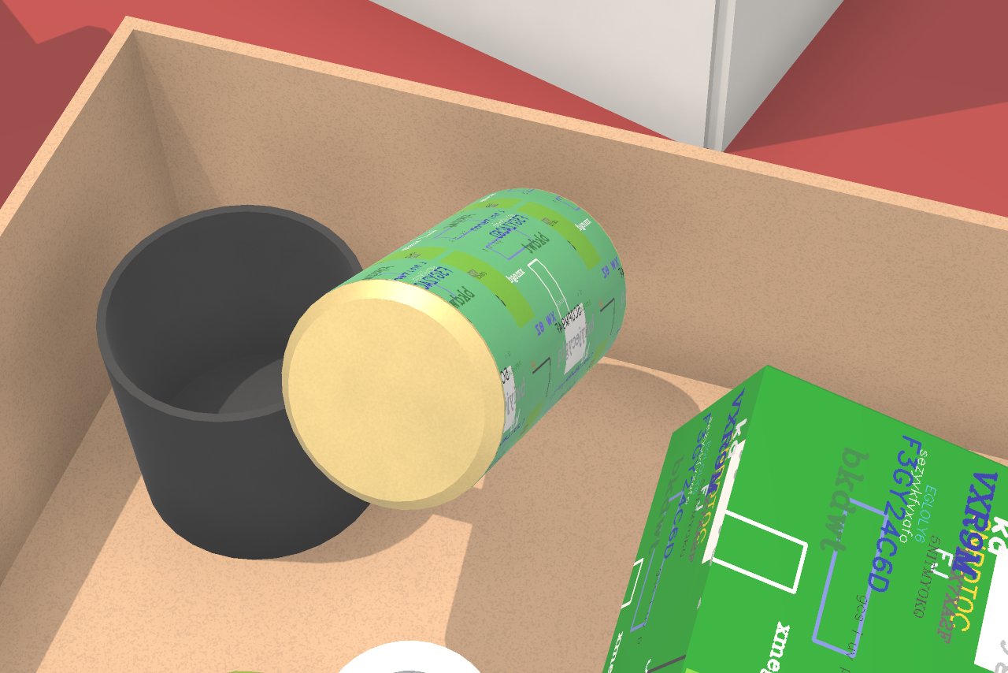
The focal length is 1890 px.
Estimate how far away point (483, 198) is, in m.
0.602
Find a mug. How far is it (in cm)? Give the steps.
Location: (224, 355)
Edge pixels: (226, 206), (237, 558)
Size in the image = √((237 − 226)² + (558 − 206)²) = 352 px
Physical size ≈ 11.9 cm
Depth = focal length × physical size ÷ size in the image = 1890 × 11.9 ÷ 352 = 63.9 cm
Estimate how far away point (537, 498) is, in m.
0.657
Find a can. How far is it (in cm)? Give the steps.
Location: (452, 347)
Edge pixels: (376, 262), (534, 423)
Size in the image = √((534 − 376)² + (423 − 262)²) = 226 px
Physical size ≈ 6.4 cm
Depth = focal length × physical size ÷ size in the image = 1890 × 6.4 ÷ 226 = 53.5 cm
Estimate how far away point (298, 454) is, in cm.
60.2
